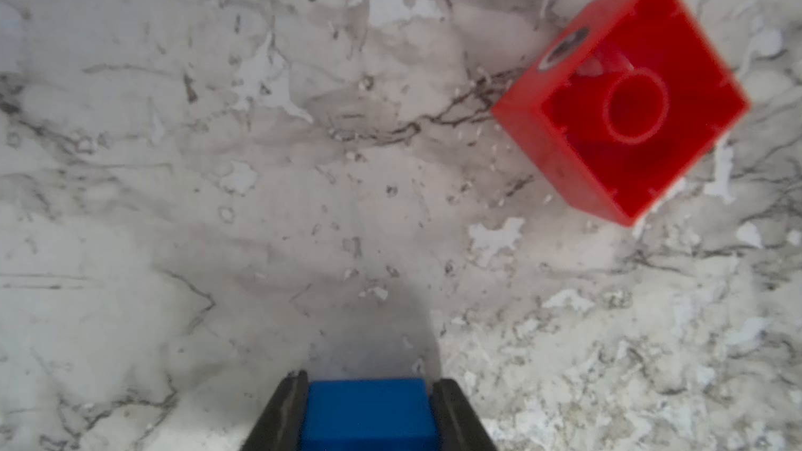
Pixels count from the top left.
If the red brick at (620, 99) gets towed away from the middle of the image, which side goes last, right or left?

left

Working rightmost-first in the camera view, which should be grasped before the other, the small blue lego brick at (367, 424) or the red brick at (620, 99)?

the red brick

